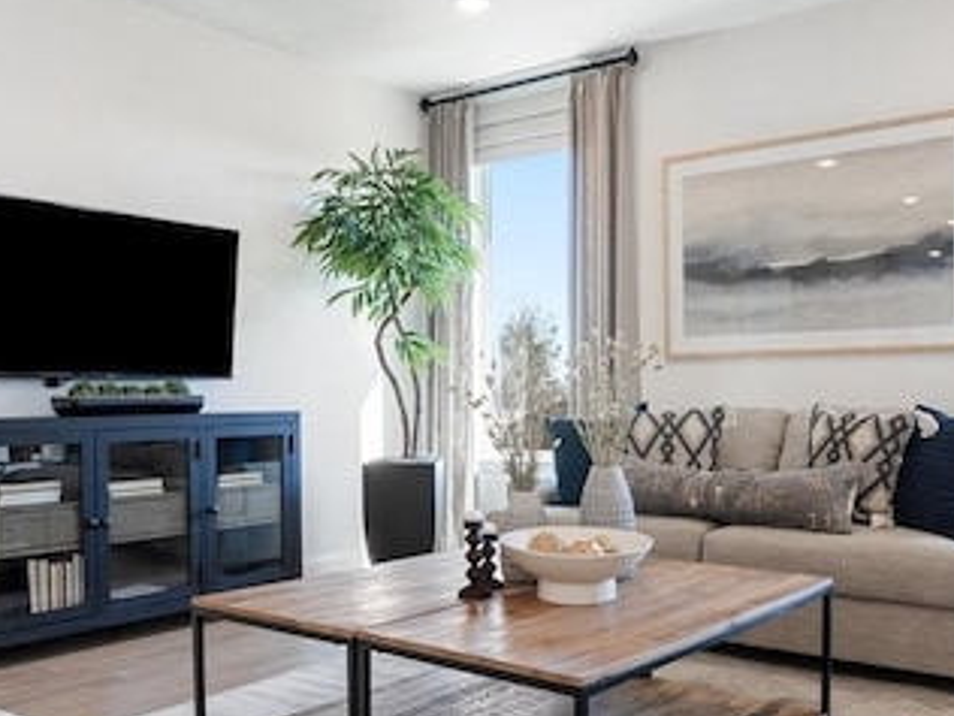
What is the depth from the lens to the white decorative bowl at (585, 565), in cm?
238.1
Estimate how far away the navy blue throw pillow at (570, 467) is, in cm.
422.7
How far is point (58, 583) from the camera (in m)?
3.717
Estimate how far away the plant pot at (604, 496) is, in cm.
277.3
